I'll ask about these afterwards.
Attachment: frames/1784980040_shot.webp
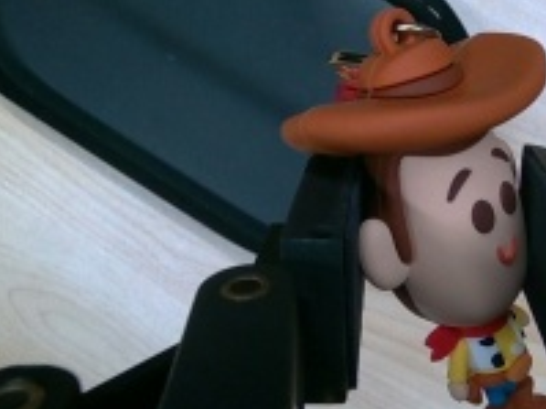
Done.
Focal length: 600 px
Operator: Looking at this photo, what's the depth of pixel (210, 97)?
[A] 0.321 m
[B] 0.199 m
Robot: A
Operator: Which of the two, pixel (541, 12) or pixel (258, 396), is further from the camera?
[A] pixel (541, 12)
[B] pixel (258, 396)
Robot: A
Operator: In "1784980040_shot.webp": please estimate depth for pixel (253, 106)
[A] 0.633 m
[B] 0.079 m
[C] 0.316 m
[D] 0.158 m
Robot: C
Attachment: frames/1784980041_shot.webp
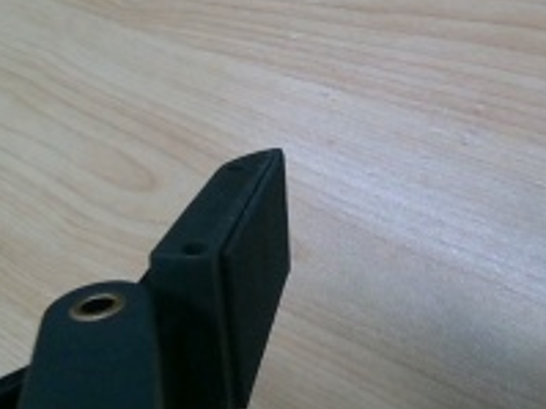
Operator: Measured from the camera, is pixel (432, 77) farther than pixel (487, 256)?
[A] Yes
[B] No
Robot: A
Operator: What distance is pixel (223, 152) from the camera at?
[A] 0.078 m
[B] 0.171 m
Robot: B
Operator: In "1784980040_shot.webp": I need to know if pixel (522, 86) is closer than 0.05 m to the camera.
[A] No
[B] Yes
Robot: A
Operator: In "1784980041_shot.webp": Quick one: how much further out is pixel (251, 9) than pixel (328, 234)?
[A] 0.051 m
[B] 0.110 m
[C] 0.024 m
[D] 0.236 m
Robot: A
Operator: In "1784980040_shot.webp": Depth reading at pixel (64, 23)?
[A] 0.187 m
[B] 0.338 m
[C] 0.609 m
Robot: B
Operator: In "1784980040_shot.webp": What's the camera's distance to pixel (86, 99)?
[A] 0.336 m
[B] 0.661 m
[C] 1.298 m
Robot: A
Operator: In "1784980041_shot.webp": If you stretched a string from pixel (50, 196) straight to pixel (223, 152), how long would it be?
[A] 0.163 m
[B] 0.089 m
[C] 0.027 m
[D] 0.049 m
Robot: D
